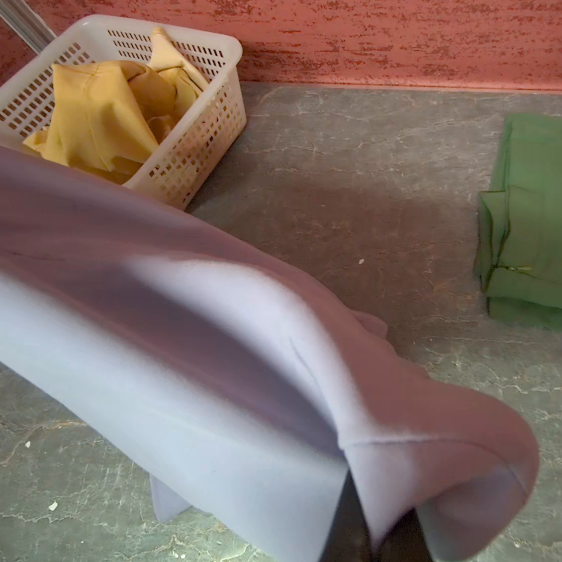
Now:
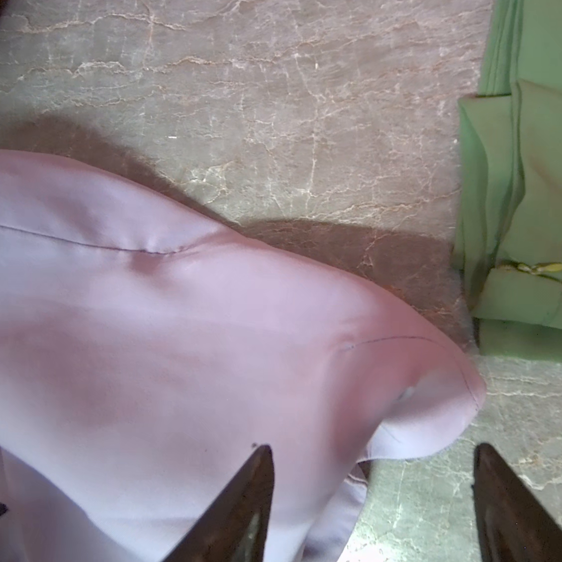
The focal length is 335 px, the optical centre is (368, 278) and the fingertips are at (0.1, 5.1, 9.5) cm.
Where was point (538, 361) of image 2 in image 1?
[522, 325]
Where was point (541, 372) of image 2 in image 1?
[525, 330]
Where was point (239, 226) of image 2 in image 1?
[357, 249]
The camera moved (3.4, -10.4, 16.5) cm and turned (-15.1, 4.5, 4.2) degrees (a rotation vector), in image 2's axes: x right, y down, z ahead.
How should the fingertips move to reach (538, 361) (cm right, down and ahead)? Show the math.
Match in image 1: (522, 325)
Lens distortion: small
Without the rotation = (522, 325) rotated by (15.1, -4.5, -4.2) degrees = (491, 226)
Disparity in y = 226 - 361 = -135 px
Pixels from centre = 226 - 278 = -52 px
Depth = (focal length * move down - pixels from centre * move ahead) / disparity = (335 * (-10.4) - (-52) * 16.5) / (-135) = (-3484 - (-858)) / (-135) = -2626 / (-135) = 19.5 cm
Right of the camera ~ 9.9 cm
Down from the camera ~ 4.5 cm
Offset = (right, down, depth) - fingertips = (9.9, 4.5, 19.5) - (0.1, 5.1, 9.5) = (9.8, -0.6, 10.0) cm
If I closed now, would that point be between the fingertips? no
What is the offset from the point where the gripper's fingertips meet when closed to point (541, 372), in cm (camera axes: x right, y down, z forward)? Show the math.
Match in image 1: (525, 330)
Lens distortion: small
Without the rotation = (525, 330) rotated by (15.1, -4.5, -4.2) degrees = (494, 231)
Disparity in y = 231 - 372 = -141 px
Pixels from centre = 231 - 278 = -47 px
Depth = (focal length * move down - pixels from centre * move ahead) / disparity = (335 * (-10.4) - (-47) * 16.5) / (-141) = (-3484 - (-775.5)) / (-141) = -2708.5 / (-141) = 19.2 cm
Right of the camera ~ 10.0 cm
Down from the camera ~ 5.0 cm
Offset = (right, down, depth) - fingertips = (10.0, 5.0, 19.2) - (0.1, 5.1, 9.5) = (9.9, -0.1, 9.7) cm
If I closed now, would that point be between the fingertips? no
